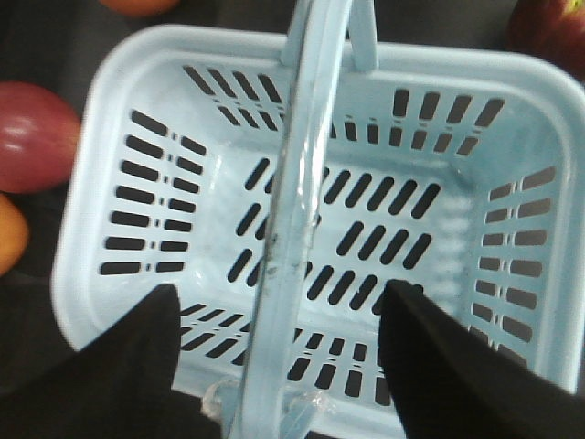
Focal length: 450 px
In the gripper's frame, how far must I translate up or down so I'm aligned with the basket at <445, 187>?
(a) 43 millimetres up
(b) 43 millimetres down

b

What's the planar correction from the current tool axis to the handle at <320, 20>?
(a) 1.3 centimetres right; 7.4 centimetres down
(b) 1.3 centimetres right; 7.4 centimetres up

b

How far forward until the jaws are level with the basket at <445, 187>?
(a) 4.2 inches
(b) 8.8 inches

b

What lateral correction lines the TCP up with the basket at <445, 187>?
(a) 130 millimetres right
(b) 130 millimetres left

a

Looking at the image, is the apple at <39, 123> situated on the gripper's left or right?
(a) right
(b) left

b

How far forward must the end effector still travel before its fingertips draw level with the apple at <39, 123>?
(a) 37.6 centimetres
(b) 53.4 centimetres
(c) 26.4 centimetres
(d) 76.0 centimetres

c

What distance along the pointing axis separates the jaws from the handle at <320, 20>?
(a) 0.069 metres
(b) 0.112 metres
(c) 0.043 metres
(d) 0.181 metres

c

